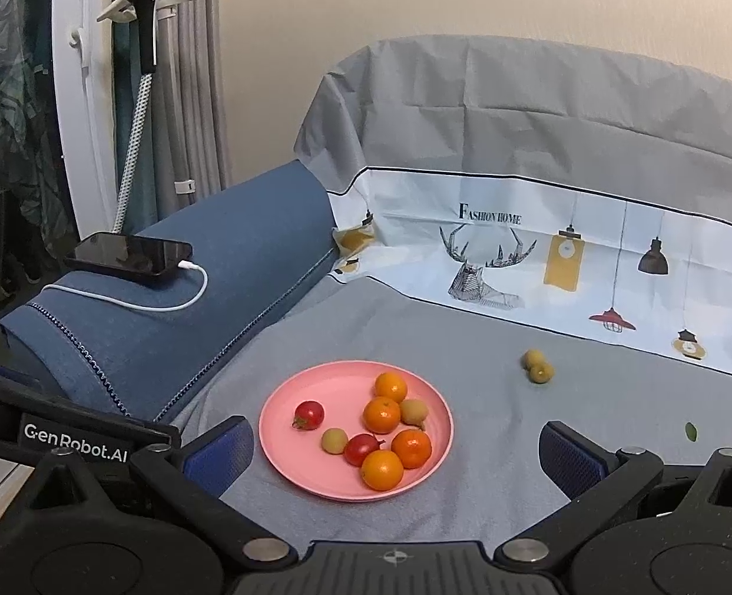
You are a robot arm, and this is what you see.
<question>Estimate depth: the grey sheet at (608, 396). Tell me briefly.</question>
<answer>Estimated at 48 cm.</answer>
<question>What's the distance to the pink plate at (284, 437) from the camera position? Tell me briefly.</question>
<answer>Estimated at 43 cm.</answer>
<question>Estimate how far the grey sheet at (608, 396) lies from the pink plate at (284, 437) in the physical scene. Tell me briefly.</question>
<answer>Roughly 39 cm.</answer>
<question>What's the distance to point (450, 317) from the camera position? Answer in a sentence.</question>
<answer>The depth is 65 cm.</answer>
